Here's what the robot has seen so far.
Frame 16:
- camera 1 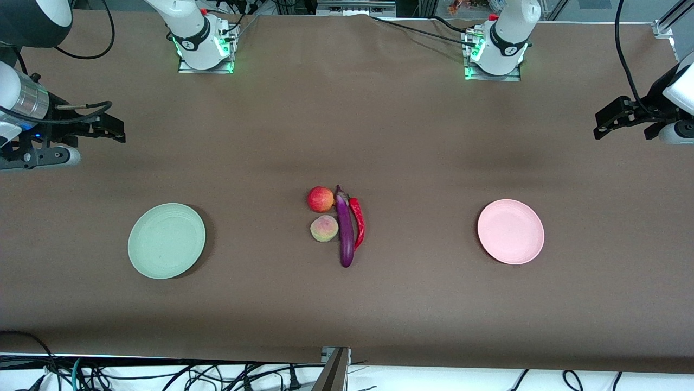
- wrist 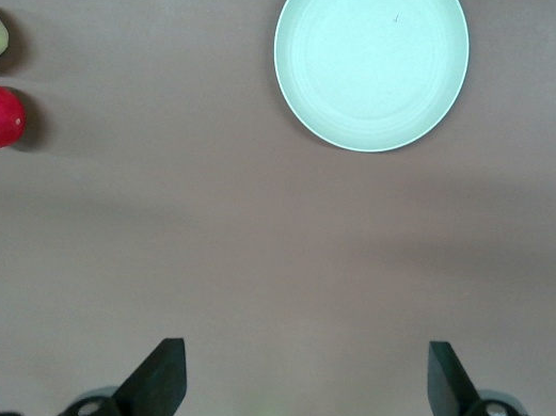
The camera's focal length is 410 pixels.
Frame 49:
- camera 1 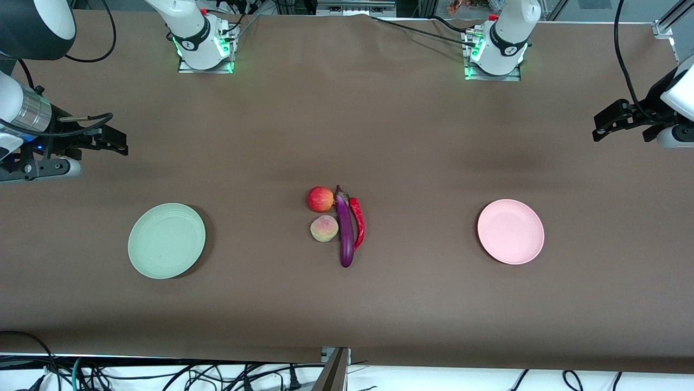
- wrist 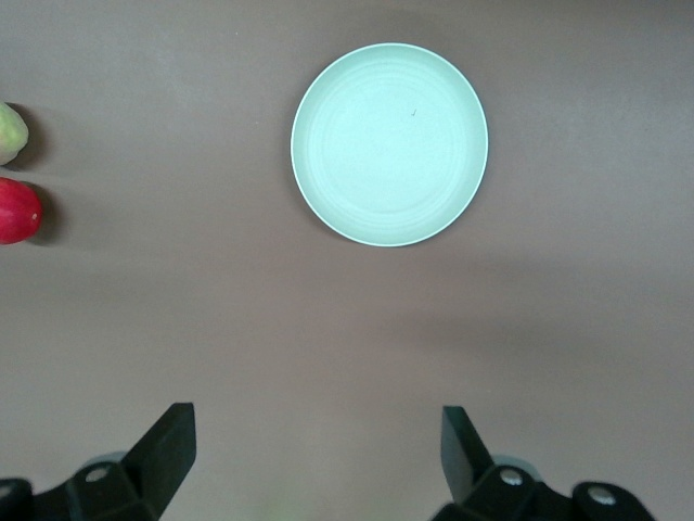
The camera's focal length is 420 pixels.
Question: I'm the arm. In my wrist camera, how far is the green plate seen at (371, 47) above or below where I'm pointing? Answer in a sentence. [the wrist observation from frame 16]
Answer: Seen from the wrist camera, the green plate seen at (371, 47) sits off the gripper axis vertically, at 20.3cm up.

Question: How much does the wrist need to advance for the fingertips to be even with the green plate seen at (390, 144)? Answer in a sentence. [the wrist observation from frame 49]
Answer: Along the gripper's pointing direction, the green plate seen at (390, 144) lies ahead of the fingertips by 35.4cm.

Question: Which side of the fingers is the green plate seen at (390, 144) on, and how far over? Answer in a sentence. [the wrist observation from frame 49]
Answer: In the left-right direction, the green plate seen at (390, 144) is displaced from the claw by 6.2cm right.

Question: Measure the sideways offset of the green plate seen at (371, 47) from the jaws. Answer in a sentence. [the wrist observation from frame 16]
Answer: The off-center distance of the green plate seen at (371, 47) from the gripper centerline is 5.5cm right.

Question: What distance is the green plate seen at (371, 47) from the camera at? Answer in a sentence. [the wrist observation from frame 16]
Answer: The distance from the camera to the green plate seen at (371, 47) comes out to 49.3cm.

